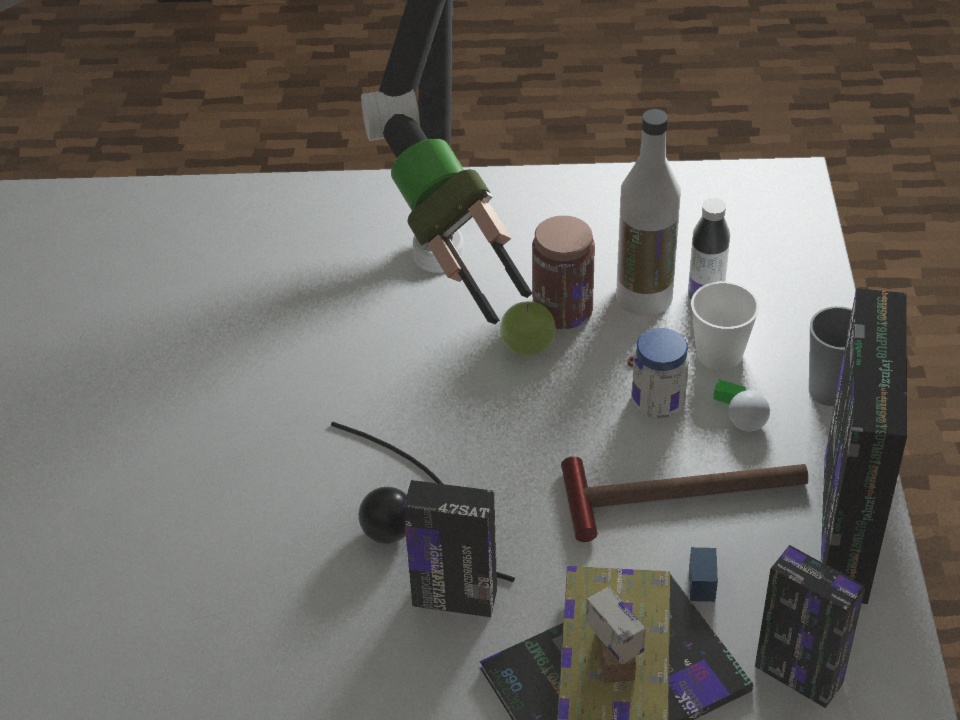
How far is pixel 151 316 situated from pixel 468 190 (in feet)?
2.06

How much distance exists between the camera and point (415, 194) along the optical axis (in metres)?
1.85

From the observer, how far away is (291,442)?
211.4cm

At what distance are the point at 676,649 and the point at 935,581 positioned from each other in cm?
108.7

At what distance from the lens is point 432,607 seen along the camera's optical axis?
76.03 inches

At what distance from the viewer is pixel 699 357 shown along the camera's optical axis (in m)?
2.19

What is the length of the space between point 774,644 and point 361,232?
88.1 cm

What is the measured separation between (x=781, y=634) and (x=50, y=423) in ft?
3.12

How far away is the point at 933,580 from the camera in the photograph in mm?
2818

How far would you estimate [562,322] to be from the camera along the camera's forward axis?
2.22 metres

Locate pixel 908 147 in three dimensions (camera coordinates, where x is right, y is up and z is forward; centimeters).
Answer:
(90.2, 44.7, 358.8)

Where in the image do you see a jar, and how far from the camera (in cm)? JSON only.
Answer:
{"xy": [564, 269], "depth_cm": 215.2}

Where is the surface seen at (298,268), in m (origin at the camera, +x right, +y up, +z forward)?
(-0.248, 0.125, 2.332)

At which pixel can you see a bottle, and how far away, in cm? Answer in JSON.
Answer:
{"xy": [709, 246], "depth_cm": 218.5}

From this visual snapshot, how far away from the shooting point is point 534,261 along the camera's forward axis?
7.141ft

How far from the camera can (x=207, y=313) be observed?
2.28 metres

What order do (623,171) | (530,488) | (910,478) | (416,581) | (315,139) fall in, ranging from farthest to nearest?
(315,139)
(910,478)
(623,171)
(530,488)
(416,581)

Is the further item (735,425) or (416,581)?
(735,425)

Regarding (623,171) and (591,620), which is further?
(623,171)
